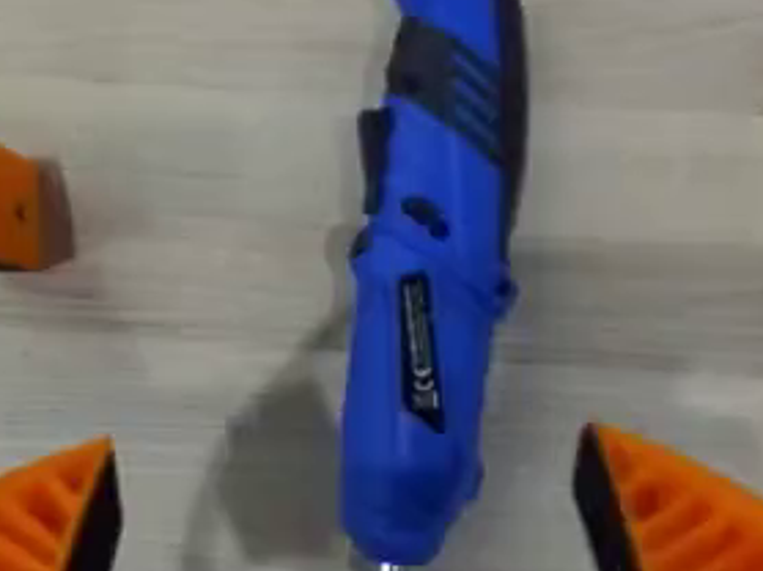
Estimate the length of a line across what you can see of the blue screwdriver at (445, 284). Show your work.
True size: about 5.4 cm
Edges: (353, 279), (512, 289)
Apparent size = sqrt((512 - 353)^2 + (289 - 279)^2) = 159 px
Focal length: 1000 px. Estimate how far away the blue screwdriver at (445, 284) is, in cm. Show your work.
Depth = focal length * true size / apparent size = 1000 * 5.4 / 159 = 34.0 cm
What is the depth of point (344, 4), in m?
0.36
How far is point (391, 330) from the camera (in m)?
0.32
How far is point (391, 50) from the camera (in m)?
0.33
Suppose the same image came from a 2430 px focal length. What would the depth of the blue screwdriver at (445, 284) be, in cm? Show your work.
Depth = focal length * true size / apparent size = 2430 * 5.4 / 159 = 82.5 cm
